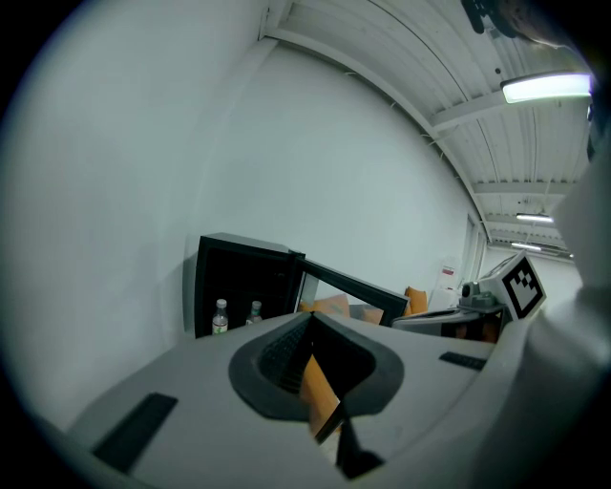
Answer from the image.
Q1. How much more distant from the viewpoint is the spot at pixel (423,129) than the spot at pixel (298,308)?
A1. 73.9 centimeters

Q2. What's the distance between the spot at pixel (322,164) and the spot at pixel (209,150)?
A2. 70.8 centimeters

Q3. From this vantage point, how far off is the spot at pixel (361,265)?
A3. 112.8 centimeters

Q4. Which is the more distant of the spot at pixel (322,164) and the spot at pixel (358,217)?
A4. the spot at pixel (358,217)

Q5. Estimate how far from the lens the spot at pixel (335,139) is.
A5. 93.2 centimeters

Q6. If you measured straight from the spot at pixel (298,308) to the spot at pixel (361,265) with a ruler, what would you get?
A6. 76.8 centimeters

Q7. Along the viewing direction, how far away is the spot at pixel (209,150)?
A7. 63.2 centimeters

Q8. how far away is the spot at pixel (423,129) from the spot at pixel (358,217)
A8. 166.1 centimeters

